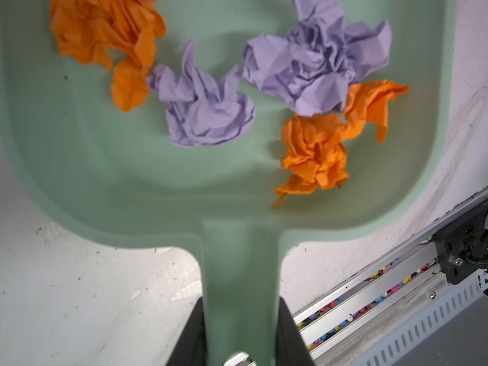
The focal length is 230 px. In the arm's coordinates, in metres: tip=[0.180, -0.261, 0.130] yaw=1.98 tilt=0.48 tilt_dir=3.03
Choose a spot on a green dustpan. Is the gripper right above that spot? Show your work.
Green dustpan: pixel (111, 161)
Spot straight below the gripper: (240, 313)
Gap right in the image ≈ -0.052 m
Gap up in the image ≈ 0.059 m
Image right, in the arm's axes = (cos(yaw), sin(yaw)) = (cos(1.98), sin(1.98)) = (-0.398, 0.917)
Image up, in the arm's axes = (-sin(yaw), cos(yaw)) = (-0.917, -0.398)
Move = gap right * image right + gap up * image up = -0.052 * (-0.398, 0.917) + 0.059 * (-0.917, -0.398) = (-0.033, -0.071) m
New position = tip + move = (0.180, -0.261) + (-0.033, -0.071) = (0.147, -0.332) m
Distance to move = sqrt((-0.033)^2 + (-0.071)^2) = 0.078 m
Lined up (within 0.02 m)? 0.078 >= 0.02, so no
